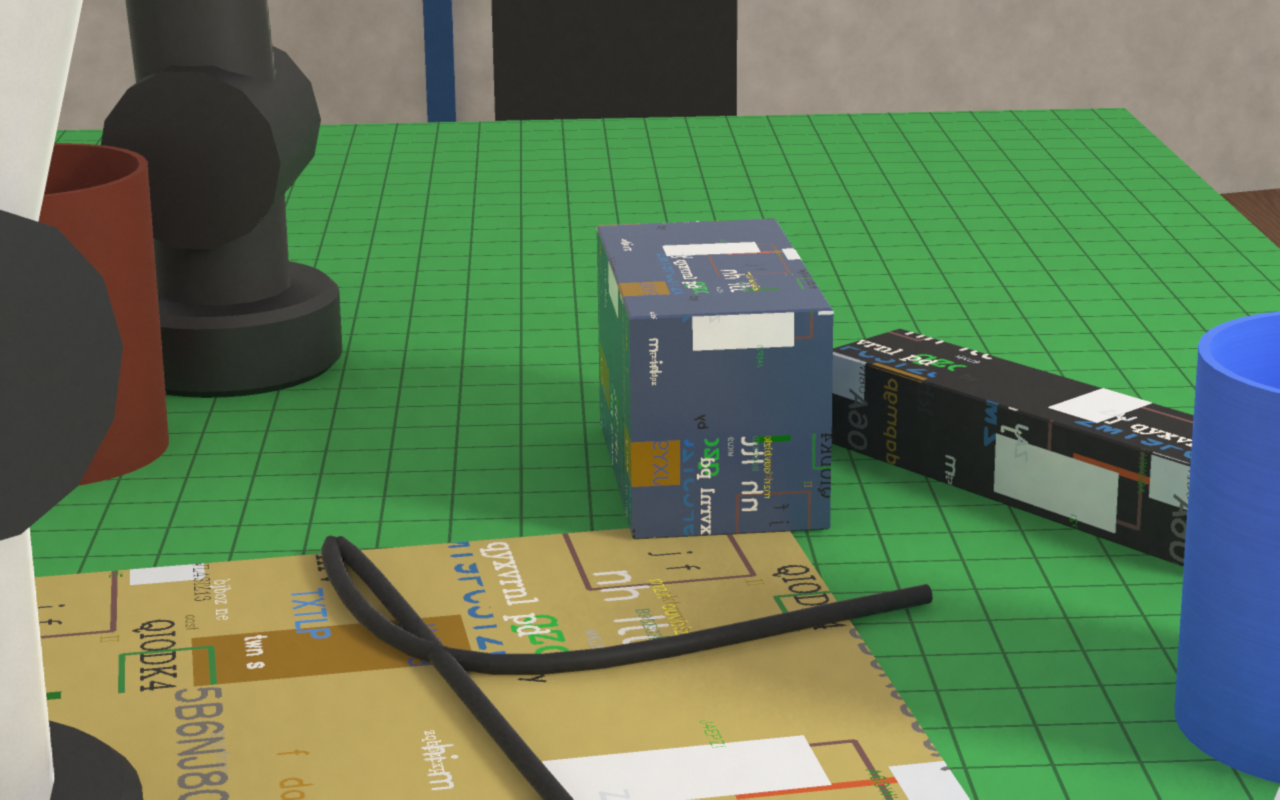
- the box located at (714, 378) z-depth (centimeters): 84.5
- true distance the box located at (714, 378) to the surface at (587, 398) (centimeters): 17.2
- the surface at (13, 483) distance from viewpoint (centimeters): 55.9
- distance between the surface at (1118, 686) and the surface at (13, 483) (centimeters): 35.2
- measured depth of the surface at (830, 547) (centimeters): 85.6
- the surface at (368, 102) or the surface at (201, 799) nearer camera: surface at (201, 799)
- the surface at (1118, 686) z distance from camera (centimeters): 74.9
